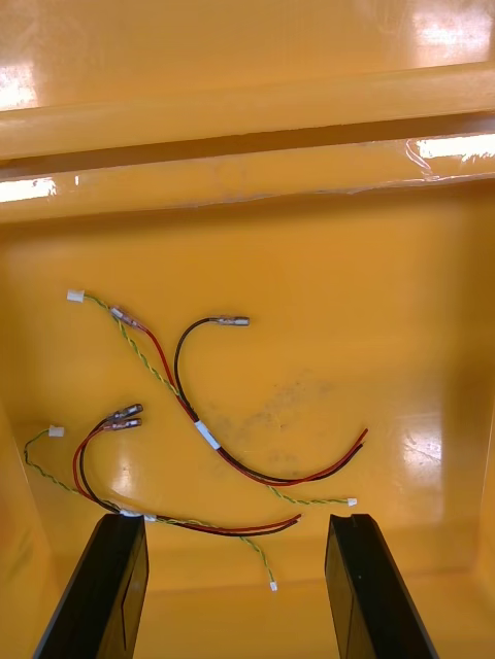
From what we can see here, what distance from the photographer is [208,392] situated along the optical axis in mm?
245

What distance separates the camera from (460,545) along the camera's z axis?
0.29 metres

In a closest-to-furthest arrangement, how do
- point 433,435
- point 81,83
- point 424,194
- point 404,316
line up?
point 81,83 < point 424,194 < point 404,316 < point 433,435

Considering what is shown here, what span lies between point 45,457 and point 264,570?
172 mm

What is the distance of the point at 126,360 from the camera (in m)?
0.24

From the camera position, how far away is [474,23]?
0.19 meters

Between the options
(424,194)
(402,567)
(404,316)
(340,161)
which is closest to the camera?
(340,161)

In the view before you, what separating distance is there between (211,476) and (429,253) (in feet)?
0.62

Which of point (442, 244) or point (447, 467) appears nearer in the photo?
point (442, 244)

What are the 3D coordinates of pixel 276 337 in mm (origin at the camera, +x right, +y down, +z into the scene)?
(22, 5, 235)

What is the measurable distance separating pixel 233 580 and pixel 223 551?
28 mm

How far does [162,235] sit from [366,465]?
0.19 meters

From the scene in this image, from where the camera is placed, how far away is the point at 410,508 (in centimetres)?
27.6

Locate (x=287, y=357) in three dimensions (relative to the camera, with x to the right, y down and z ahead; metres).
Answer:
(0.028, 0.017, 0.239)

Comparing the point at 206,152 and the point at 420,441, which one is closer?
the point at 206,152

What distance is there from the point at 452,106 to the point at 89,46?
16.0 centimetres

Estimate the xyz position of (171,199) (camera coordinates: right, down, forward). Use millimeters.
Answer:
(-24, -47, 148)

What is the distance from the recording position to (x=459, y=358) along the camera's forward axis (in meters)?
0.24

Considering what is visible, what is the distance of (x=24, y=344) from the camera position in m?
0.23

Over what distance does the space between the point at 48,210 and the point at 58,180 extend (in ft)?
0.04

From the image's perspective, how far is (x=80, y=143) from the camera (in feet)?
0.46

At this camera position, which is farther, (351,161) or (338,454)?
(338,454)

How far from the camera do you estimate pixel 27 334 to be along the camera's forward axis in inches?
9.08
